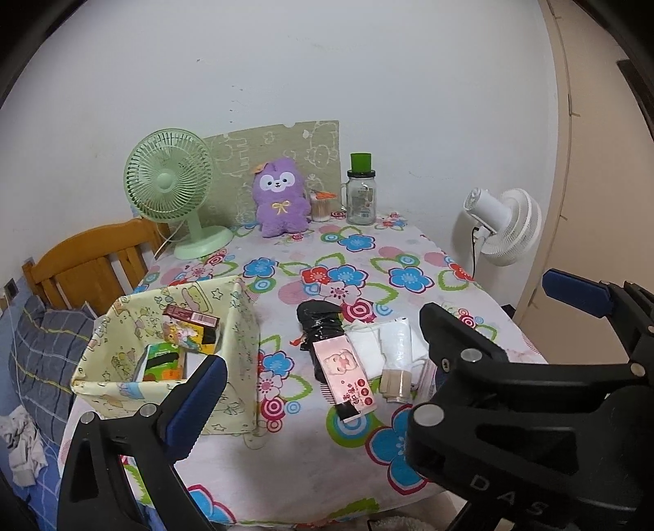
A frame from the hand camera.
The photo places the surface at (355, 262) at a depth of 48.6 cm.
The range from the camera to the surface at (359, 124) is 62.2 cm.
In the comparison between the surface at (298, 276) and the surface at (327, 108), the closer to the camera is the surface at (298, 276).
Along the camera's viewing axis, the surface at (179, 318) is 25.9 cm out.
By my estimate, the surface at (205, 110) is 51.0 cm from the camera.
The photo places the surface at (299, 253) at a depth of 53.4 cm.
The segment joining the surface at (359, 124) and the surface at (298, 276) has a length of 50.5 cm.
